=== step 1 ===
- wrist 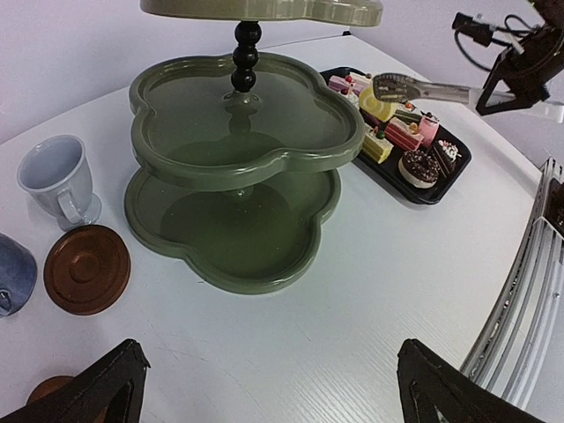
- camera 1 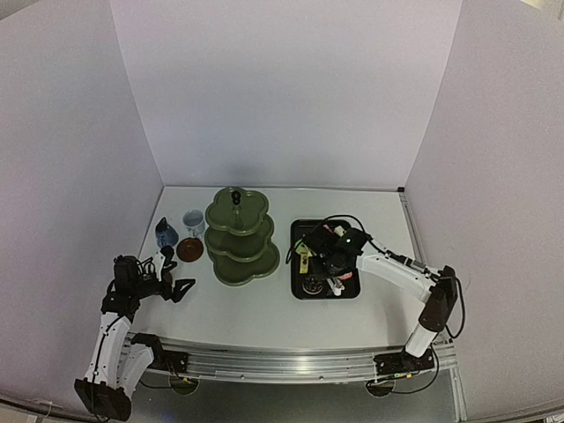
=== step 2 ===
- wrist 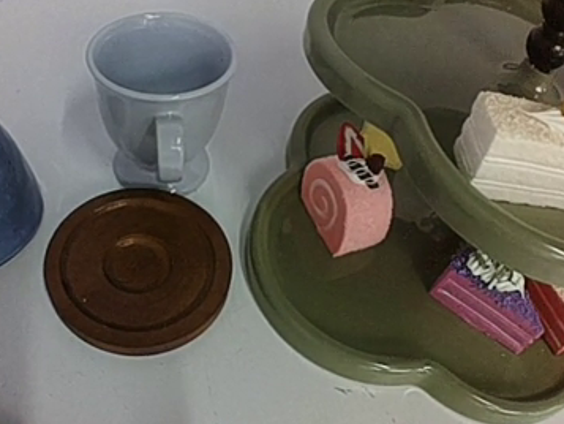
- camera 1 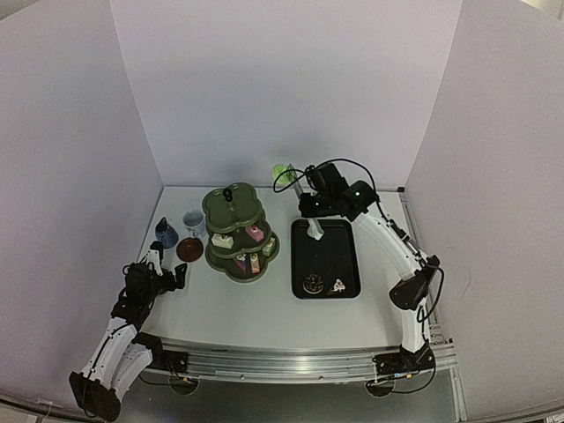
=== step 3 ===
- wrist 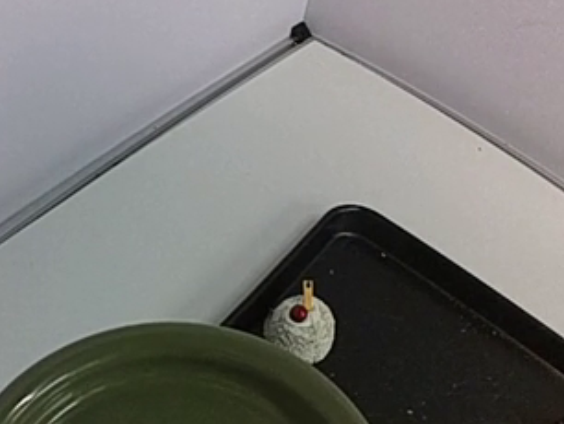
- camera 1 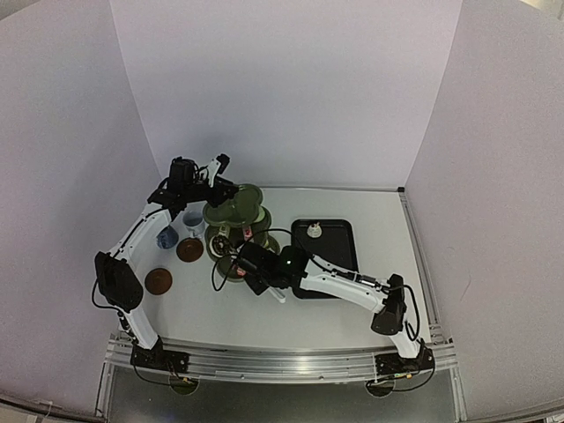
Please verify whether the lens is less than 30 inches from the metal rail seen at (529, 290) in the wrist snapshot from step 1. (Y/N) Y
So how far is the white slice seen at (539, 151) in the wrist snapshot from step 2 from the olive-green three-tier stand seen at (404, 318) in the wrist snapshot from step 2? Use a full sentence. The distance from the white slice seen at (539, 151) in the wrist snapshot from step 2 to the olive-green three-tier stand seen at (404, 318) in the wrist snapshot from step 2 is 6.0 inches.
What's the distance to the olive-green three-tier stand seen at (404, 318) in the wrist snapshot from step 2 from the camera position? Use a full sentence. Relative to the camera, the olive-green three-tier stand seen at (404, 318) in the wrist snapshot from step 2 sits at a depth of 12.3 inches.
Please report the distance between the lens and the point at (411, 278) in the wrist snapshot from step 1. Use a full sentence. The estimated depth of the point at (411, 278) in the wrist snapshot from step 1 from the camera is 13.4 inches.
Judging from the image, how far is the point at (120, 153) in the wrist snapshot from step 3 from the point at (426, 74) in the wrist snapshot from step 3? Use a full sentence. The point at (120, 153) in the wrist snapshot from step 3 and the point at (426, 74) in the wrist snapshot from step 3 sit about 16.8 inches from each other.
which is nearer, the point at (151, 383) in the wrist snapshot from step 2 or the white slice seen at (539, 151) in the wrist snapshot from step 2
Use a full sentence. Between the white slice seen at (539, 151) in the wrist snapshot from step 2 and the point at (151, 383) in the wrist snapshot from step 2, the nearer to the camera turns out to be the white slice seen at (539, 151) in the wrist snapshot from step 2.
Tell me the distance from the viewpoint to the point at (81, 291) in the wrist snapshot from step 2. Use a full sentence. By my estimate, the point at (81, 291) in the wrist snapshot from step 2 is 11.0 inches from the camera.
